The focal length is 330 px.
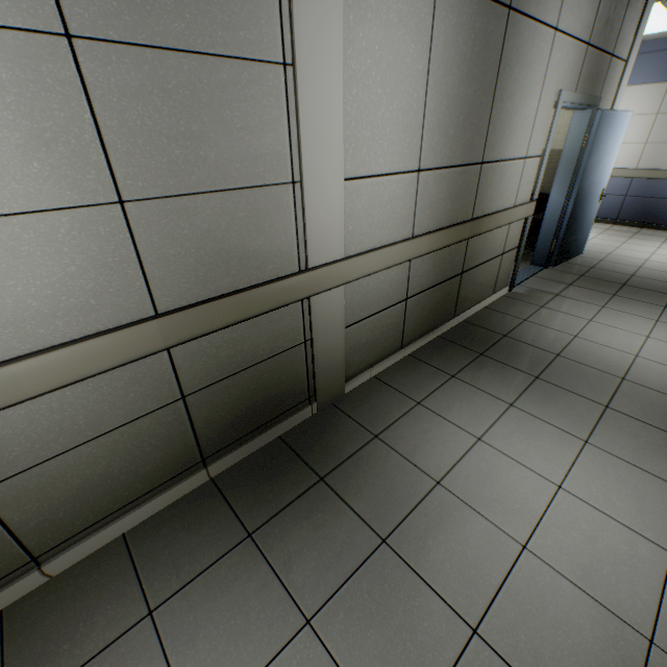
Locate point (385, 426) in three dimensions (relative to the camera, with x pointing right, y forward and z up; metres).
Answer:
(0.37, 2.42, -0.68)

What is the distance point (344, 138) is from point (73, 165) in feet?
4.26

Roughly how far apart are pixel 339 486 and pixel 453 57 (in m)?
2.86

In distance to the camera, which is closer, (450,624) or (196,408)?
(450,624)

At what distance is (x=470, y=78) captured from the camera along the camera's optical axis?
2404 mm

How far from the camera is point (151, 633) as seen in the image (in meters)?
1.43

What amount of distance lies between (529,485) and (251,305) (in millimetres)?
1938

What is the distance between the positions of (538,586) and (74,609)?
2.12m

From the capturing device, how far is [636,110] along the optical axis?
671cm

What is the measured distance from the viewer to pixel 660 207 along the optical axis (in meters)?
6.93

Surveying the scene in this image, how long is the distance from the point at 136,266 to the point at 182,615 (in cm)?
154

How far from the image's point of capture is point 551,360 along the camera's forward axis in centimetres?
309

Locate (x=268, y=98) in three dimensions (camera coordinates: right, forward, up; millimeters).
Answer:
(-295, 1509, 1063)

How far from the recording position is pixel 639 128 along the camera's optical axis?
6.76m

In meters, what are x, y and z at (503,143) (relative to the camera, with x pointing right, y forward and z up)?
(1.55, 3.04, 1.73)

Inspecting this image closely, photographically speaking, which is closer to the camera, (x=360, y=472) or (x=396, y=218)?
(x=360, y=472)

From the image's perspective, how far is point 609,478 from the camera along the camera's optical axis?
79.4 inches

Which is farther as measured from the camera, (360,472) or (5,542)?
(360,472)

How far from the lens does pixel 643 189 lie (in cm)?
702

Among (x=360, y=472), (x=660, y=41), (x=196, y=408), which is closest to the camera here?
(x=196, y=408)

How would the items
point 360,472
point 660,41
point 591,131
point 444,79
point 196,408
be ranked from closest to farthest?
1. point 196,408
2. point 360,472
3. point 444,79
4. point 591,131
5. point 660,41

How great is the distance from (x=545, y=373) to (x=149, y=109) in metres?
3.27

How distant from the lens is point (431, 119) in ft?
7.50
